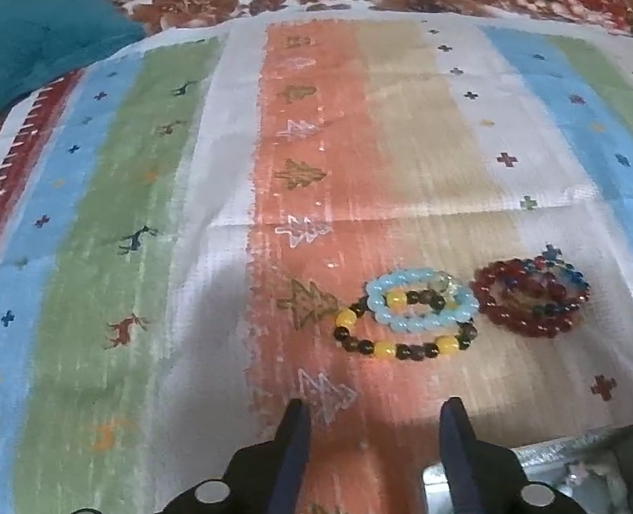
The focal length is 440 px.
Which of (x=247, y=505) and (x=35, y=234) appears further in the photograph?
(x=35, y=234)

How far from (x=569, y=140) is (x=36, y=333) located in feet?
1.73

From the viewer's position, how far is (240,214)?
1.153 feet

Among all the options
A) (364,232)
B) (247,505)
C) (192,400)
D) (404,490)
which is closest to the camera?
(247,505)

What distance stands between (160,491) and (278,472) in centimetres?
18.4

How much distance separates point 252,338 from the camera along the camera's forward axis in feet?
0.92

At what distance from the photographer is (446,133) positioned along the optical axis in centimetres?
40.5

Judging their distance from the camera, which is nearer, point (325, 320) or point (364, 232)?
point (325, 320)

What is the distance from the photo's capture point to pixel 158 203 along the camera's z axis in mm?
371

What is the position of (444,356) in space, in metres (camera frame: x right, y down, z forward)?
(0.081, 0.063, 0.265)

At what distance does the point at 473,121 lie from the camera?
41.5cm

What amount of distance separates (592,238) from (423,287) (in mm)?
158

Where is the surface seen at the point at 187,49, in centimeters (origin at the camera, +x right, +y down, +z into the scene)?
(-19.1, -29.9, 56.4)

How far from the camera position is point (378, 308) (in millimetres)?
283

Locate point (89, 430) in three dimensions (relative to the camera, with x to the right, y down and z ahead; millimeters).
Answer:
(-155, 109, 248)

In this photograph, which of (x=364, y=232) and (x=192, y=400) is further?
(x=364, y=232)

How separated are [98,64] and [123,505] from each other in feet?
2.04

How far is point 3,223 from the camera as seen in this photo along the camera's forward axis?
39.1 cm

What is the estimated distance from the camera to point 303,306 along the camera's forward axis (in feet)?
0.96

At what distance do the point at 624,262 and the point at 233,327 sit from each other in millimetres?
308

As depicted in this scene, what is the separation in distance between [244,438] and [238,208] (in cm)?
18.8

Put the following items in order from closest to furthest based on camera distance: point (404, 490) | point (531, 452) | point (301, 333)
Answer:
point (531, 452), point (404, 490), point (301, 333)

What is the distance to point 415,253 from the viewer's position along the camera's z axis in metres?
0.32
